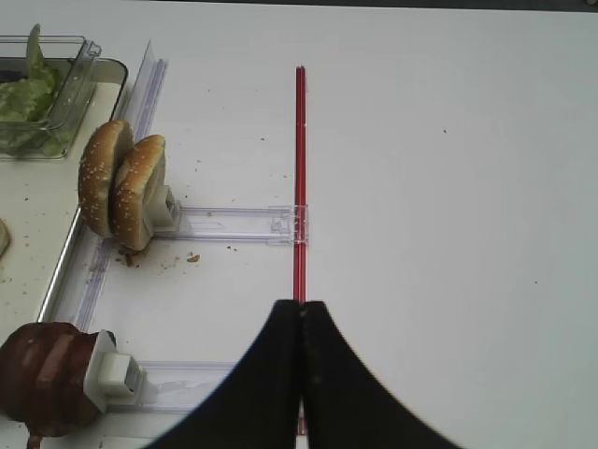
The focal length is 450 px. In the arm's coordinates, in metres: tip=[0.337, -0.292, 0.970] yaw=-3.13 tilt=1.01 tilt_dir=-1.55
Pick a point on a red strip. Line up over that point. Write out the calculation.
Red strip: pixel (299, 177)
Where the gripper would land: below the image
Error right in the image ≈ -0.003 m
Error up in the image ≈ 0.211 m
Image right, in the arm's axes = (cos(yaw), sin(yaw)) = (cos(-3.13), sin(-3.13)) = (-1.000, -0.012)
Image up, in the arm's axes = (-sin(yaw), cos(yaw)) = (0.012, -1.000)
Move = error right × image right + error up × image up = -0.003 × (-1.000, -0.012) + 0.211 × (0.012, -1.000) = (0.006, -0.211) m
New position = tip + move = (0.337, -0.292) + (0.006, -0.211) = (0.343, -0.503) m
Distance to move = √(0.006² + (-0.211)²) = 0.211 m
Lined up before moving (within 0.02 m)? 0.211 ≥ 0.02, so no
